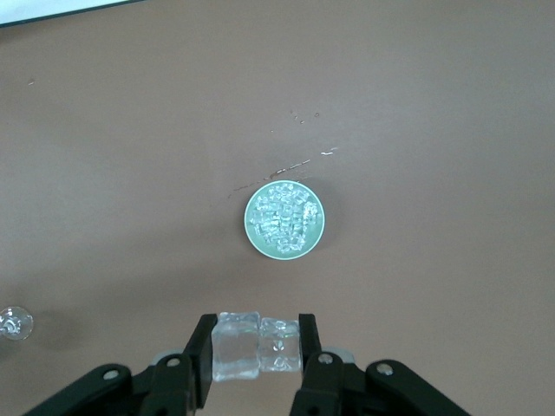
Query: Which object, the ice seen at 278,341 or the green bowl, has more distance to the camera?
Options: the ice | the green bowl
Result: the green bowl
Query: How wide is the green bowl, so I know how far to open the claw?
Options: 13.6 centimeters | 29.4 centimeters
Result: 13.6 centimeters
